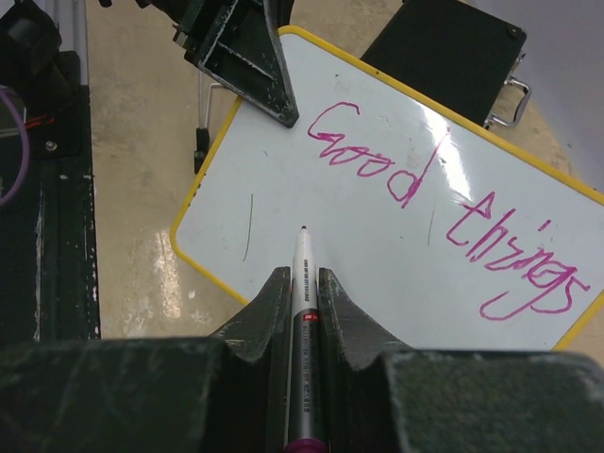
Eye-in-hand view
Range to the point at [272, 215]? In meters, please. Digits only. 0.29
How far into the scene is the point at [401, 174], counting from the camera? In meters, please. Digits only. 0.27
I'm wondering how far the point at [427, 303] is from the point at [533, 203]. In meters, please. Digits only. 0.10
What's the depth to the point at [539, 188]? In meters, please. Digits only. 0.24
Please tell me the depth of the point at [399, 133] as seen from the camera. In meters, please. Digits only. 0.26
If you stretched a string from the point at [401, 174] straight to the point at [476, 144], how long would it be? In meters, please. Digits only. 0.05
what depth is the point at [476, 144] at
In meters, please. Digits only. 0.25
